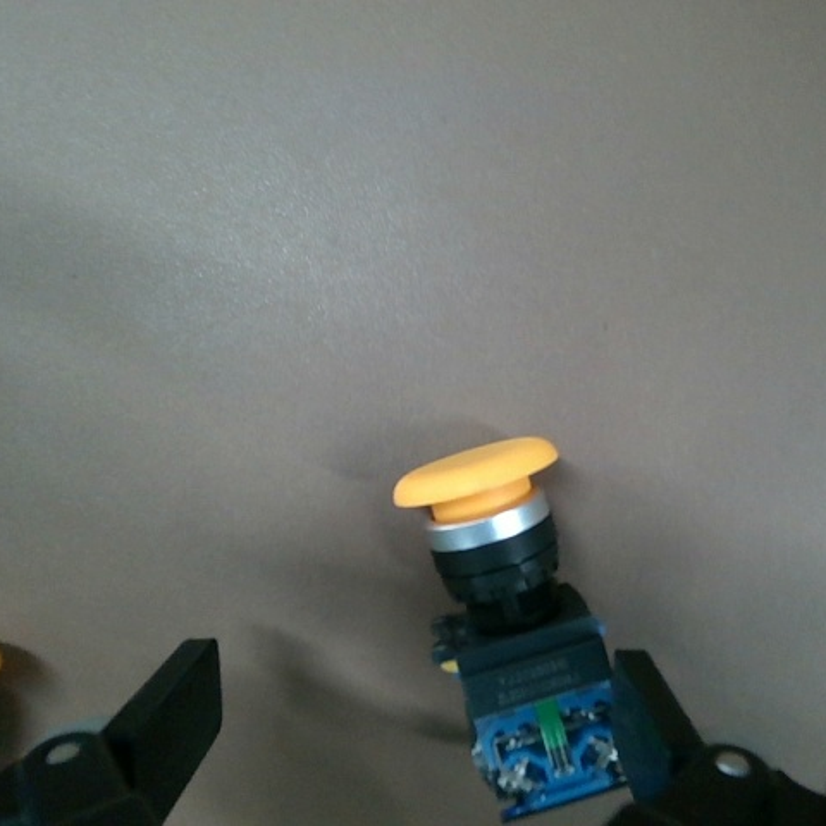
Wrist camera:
> In which lateral direction, left or right, does the yellow button at (479, 482) sit relative to the gripper?
right
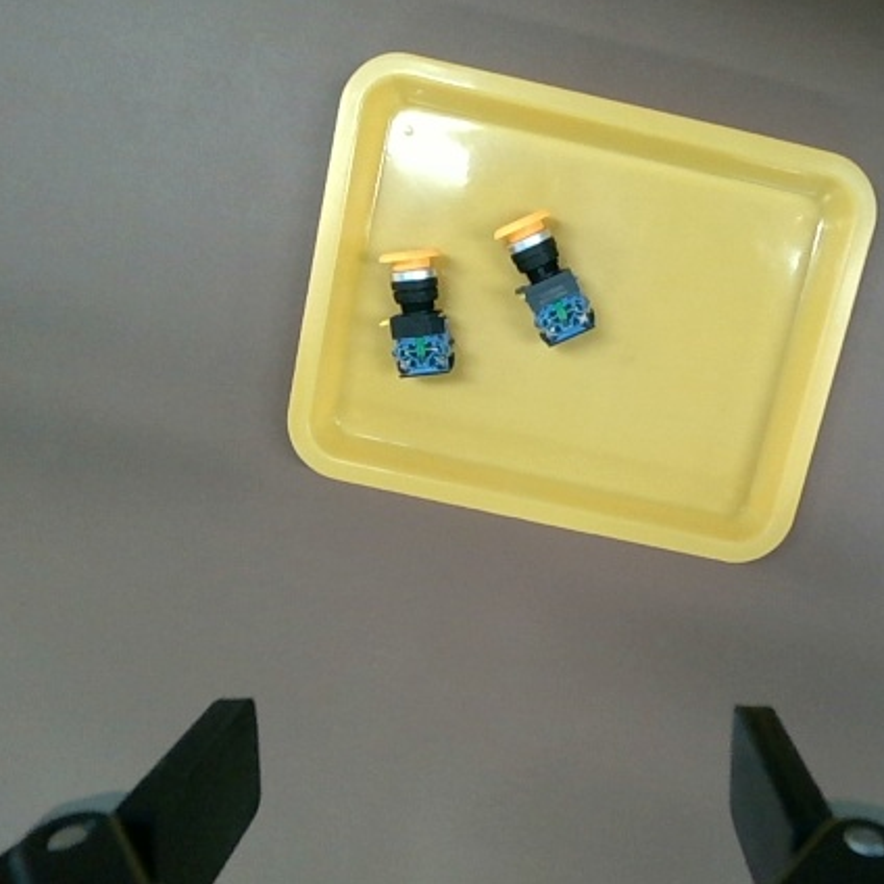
> In which lateral direction, left or right, does the yellow tray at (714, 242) sit relative to the gripper?
right
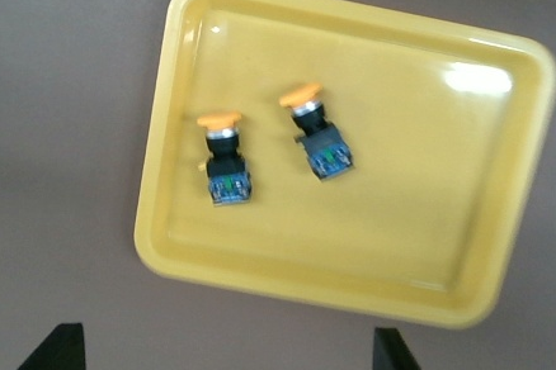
> In which lateral direction, left or right, does the yellow tray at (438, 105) sit relative to the gripper?
right
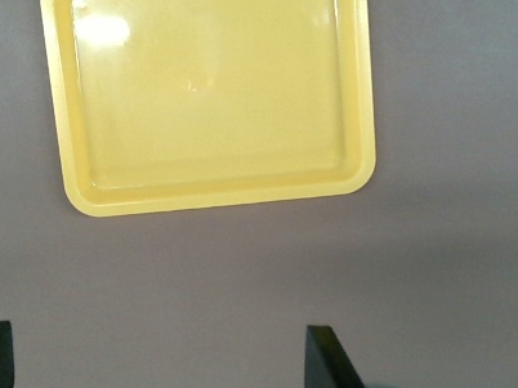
> In which lateral direction, left or right, does the yellow tray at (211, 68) sit relative to the gripper?
right
